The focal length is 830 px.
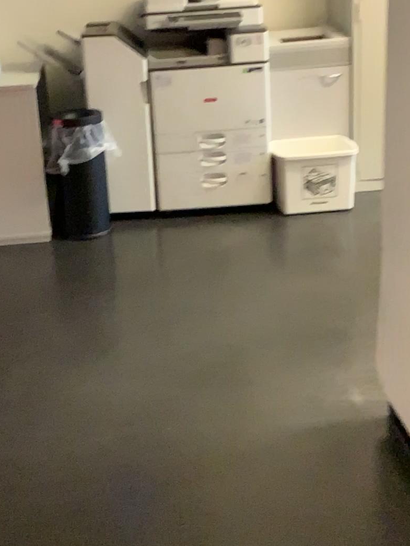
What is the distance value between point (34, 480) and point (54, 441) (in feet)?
0.59

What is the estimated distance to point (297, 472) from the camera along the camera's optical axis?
2295 millimetres

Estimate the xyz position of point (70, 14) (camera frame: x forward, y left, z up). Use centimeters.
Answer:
(444, 74, 142)

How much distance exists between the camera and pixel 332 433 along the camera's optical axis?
2.45 meters

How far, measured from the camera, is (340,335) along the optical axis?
2.99 meters

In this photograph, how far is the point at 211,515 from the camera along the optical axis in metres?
2.15

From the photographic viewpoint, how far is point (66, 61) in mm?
4440

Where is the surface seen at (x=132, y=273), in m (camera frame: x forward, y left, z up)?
(3.60, 0.31, 0.00)

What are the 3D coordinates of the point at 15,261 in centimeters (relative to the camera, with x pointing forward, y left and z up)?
(378, 86, 5)

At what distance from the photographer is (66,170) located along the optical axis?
12.6 feet

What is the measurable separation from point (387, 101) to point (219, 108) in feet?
6.92

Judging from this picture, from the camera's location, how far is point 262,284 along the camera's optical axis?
11.2 feet

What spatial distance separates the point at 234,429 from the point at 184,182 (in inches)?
75.6

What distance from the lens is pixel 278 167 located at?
162 inches

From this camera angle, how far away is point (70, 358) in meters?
2.92
